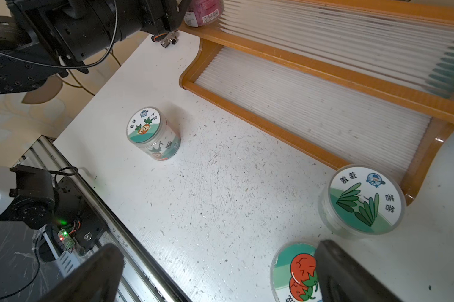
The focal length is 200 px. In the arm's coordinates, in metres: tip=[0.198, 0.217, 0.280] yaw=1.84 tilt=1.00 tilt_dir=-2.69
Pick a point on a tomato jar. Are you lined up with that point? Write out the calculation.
Tomato jar: at (151, 133)
Where the gripper would land, going straight down: (262, 259)
Error right in the image ≈ -0.183 m
Error up in the image ≈ 0.199 m
Image right, in the arm's axes = (cos(yaw), sin(yaw)) = (cos(1.84), sin(1.84)) = (-0.266, 0.964)
Image up, in the arm's axes = (-sin(yaw), cos(yaw)) = (-0.964, -0.266)
Move = error right × image right + error up × image up = -0.183 × (-0.266, 0.964) + 0.199 × (-0.964, -0.266) = (-0.143, -0.229) m
New position = tip + move = (0.198, 0.217) + (-0.143, -0.229) = (0.055, -0.012) m
Length of the move = √((-0.143)² + (-0.229)²) = 0.270 m
Lined up (within 0.02 m)? 0.270 ≥ 0.02, so no
